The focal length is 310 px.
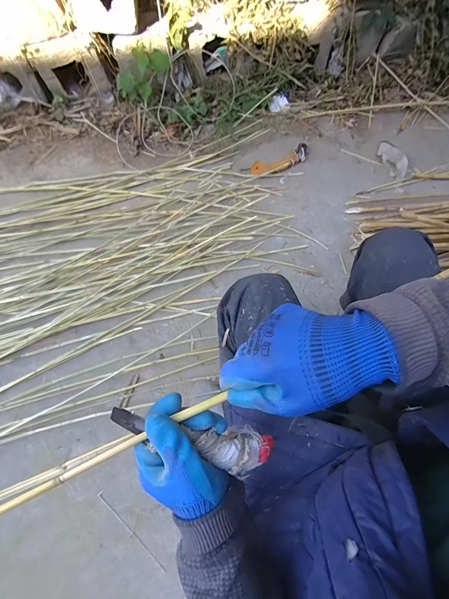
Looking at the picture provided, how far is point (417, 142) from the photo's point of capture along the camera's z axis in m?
1.094

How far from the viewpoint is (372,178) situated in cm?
106.1

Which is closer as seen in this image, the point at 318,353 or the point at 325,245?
the point at 318,353

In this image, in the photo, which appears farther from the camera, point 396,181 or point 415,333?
point 396,181

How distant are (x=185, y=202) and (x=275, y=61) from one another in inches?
24.79

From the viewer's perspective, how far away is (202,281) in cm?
93.1

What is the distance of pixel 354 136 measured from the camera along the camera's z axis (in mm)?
1134

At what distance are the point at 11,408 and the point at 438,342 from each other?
0.953 meters

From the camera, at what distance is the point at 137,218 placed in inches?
38.86

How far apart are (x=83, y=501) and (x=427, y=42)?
1.819m

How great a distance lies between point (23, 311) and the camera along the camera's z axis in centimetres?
87.8

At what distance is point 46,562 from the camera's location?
71.5 centimetres

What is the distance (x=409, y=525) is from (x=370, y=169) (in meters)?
1.125

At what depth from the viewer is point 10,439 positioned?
0.774 m

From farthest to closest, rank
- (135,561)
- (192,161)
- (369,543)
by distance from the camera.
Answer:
(192,161) → (135,561) → (369,543)

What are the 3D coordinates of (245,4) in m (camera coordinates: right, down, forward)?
(0.070, -0.981, 1.033)

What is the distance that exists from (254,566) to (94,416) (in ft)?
2.036

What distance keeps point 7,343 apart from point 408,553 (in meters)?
0.953

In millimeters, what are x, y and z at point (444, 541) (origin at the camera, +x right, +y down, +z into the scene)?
(167, 183, 235)

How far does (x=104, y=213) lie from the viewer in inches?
39.59

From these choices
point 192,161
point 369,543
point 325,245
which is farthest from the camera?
point 192,161

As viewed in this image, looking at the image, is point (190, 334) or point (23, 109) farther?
point (23, 109)

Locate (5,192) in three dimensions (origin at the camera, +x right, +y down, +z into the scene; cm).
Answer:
(-72.3, -35.2, 102.4)
